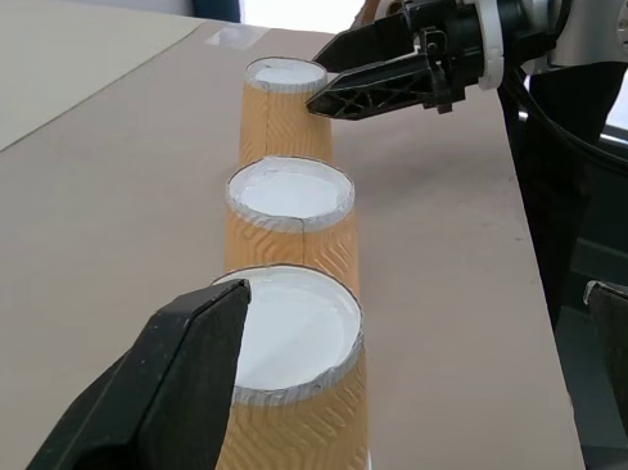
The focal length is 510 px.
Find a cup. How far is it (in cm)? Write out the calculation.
Location: (290, 212)
Opposite edges: (227, 222), (356, 227)
Apparent span = √((356 - 227)² + (227 - 222)²) = 129 px
Actual span ≈ 5.2 cm
Distance from the camera = focal length × actual span / apparent span = 510 × 5.2 / 129 = 20.6 cm
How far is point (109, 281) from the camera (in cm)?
27.8
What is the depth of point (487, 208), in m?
0.377
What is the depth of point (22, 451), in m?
0.197
